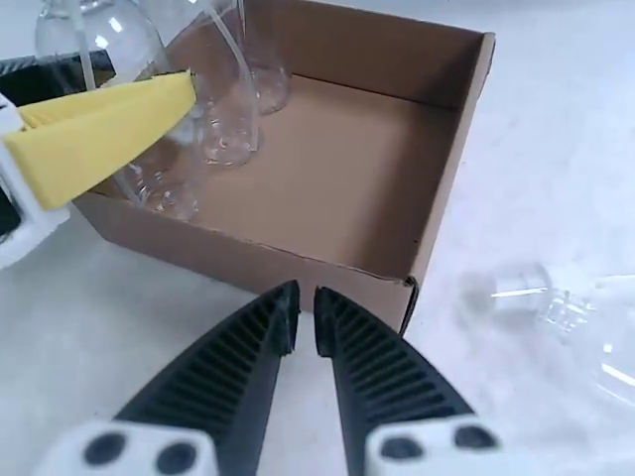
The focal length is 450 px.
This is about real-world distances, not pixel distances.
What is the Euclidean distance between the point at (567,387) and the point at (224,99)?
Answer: 22.3 centimetres
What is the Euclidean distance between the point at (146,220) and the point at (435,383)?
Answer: 13.6 centimetres
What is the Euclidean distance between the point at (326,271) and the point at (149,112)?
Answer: 7.7 centimetres
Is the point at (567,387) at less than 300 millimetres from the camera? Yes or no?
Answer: yes
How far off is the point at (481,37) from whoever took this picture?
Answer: 22.4 centimetres
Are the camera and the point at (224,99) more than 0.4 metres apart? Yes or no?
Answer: no
